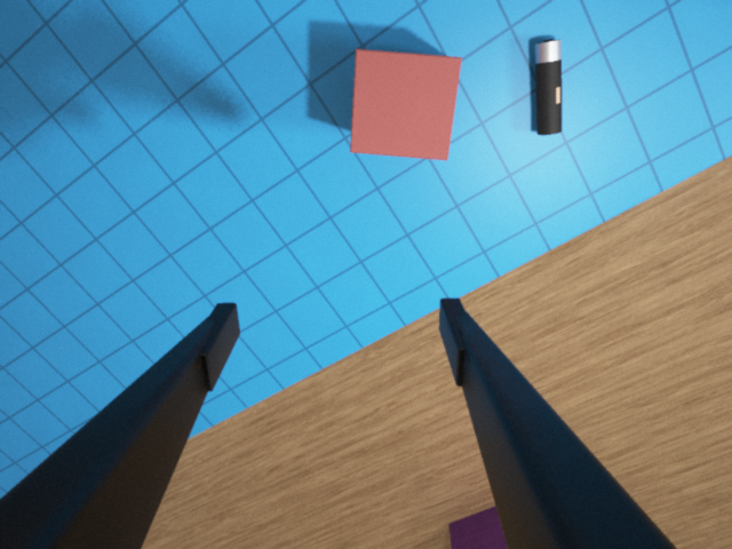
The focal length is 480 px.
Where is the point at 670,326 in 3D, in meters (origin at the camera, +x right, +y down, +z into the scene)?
(0.781, 0.133, 1.240)

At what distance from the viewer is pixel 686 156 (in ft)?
1.262

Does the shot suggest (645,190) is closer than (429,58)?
No

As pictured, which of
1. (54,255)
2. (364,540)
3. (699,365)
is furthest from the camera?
(364,540)

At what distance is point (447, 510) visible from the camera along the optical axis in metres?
1.556

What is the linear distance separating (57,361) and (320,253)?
0.312 meters

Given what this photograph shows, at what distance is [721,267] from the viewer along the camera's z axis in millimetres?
1167

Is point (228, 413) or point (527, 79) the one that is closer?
point (527, 79)

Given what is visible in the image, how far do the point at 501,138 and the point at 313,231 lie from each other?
0.576ft

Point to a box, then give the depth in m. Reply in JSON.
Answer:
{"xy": [404, 104], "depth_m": 0.302}

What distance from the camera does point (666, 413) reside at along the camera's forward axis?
135.0cm

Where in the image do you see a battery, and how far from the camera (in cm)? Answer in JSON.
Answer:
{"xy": [548, 87], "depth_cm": 35.4}

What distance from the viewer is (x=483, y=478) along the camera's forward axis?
1.491 metres

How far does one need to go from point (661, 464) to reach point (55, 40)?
1.700 meters

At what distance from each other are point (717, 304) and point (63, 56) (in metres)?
1.411

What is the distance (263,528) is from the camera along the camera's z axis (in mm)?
1646

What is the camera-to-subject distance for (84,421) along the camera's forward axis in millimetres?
540

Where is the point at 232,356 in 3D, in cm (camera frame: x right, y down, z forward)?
(-13.5, 8.3, 49.1)

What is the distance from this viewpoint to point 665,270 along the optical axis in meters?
1.179
